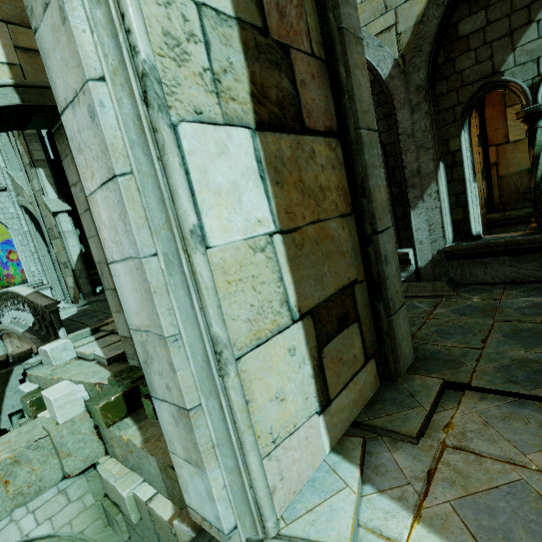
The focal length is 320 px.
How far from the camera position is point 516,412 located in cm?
252

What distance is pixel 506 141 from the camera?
7.71 metres

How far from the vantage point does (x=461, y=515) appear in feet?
6.14

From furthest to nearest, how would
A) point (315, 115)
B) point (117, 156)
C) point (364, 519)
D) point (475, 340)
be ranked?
point (475, 340), point (315, 115), point (364, 519), point (117, 156)

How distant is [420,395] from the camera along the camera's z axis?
291cm

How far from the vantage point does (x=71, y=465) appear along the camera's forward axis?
15.0ft

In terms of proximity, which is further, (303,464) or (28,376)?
(28,376)

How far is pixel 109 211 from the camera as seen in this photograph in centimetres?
174

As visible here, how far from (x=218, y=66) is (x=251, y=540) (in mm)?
2948

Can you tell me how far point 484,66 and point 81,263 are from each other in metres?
18.5

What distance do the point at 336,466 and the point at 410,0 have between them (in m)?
6.72

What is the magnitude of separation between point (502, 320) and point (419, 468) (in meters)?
2.71

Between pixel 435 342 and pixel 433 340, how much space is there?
0.06 m

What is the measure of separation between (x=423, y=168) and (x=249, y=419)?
5434 mm

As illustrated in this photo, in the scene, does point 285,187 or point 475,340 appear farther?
point 475,340

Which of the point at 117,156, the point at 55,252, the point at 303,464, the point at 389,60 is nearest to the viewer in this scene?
the point at 117,156

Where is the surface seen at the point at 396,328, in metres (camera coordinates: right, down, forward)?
(1.31, 0.60, 3.27)

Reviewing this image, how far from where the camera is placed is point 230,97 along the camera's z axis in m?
1.98

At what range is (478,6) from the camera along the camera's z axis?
4.73 m

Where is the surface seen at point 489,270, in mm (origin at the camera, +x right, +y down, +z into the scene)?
(3655, -12, 5262)

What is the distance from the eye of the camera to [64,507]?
15.3 ft

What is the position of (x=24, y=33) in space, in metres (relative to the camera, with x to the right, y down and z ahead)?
(-3.57, -3.44, 4.79)
